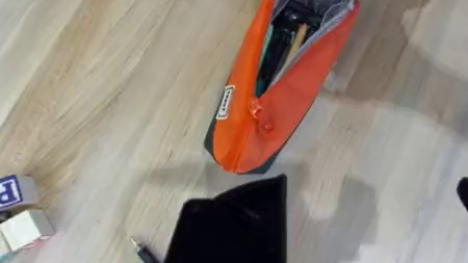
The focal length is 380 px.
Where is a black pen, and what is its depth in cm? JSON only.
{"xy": [147, 256], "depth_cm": 39.9}
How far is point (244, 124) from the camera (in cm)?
35.2
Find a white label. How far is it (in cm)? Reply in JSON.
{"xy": [223, 111], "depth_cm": 39.1}
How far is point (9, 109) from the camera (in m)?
0.410
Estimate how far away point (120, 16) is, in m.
0.437
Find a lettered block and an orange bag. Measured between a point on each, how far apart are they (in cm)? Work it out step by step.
Lettered block: pixel (13, 189), depth ~ 37.2 cm
Orange bag: pixel (255, 124), depth ~ 34.8 cm
Gap across the image ~ 24.8 cm
Depth gap = 37.2 - 34.8 = 2.4 cm
Total distance = sqrt(gap across the image**2 + depth gap**2) = sqrt(24.8**2 + 2.4**2) = 24.9 cm
